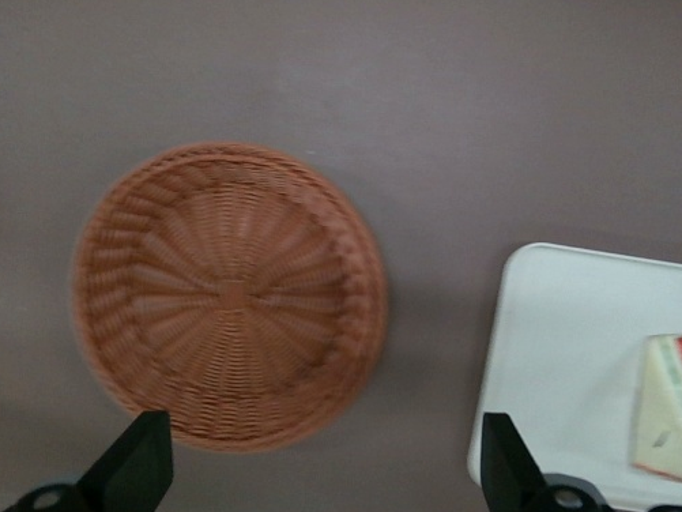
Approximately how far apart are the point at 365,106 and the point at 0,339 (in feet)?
1.472

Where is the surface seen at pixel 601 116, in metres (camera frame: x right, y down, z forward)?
(0.252, -0.135, 0.494)

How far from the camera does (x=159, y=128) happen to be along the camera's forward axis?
52.7 centimetres

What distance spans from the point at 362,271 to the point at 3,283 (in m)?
0.376

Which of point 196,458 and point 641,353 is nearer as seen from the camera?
point 641,353

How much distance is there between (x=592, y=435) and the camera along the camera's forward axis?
0.535 meters

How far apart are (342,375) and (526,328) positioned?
191mm

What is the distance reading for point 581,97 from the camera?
1.618 feet

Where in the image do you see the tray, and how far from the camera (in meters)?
[571,350], 0.525 meters

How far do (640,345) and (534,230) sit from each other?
161 millimetres

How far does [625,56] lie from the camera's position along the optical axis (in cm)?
48.5

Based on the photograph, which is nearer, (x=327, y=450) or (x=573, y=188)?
(x=573, y=188)

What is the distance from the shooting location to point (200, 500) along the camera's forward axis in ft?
1.896

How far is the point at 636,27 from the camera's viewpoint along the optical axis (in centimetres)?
48.1

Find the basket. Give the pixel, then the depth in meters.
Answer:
(226, 298), 0.531 meters

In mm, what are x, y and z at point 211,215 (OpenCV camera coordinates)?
(-125, -39, 520)

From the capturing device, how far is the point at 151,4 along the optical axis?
512mm

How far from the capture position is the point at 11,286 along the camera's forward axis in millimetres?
561
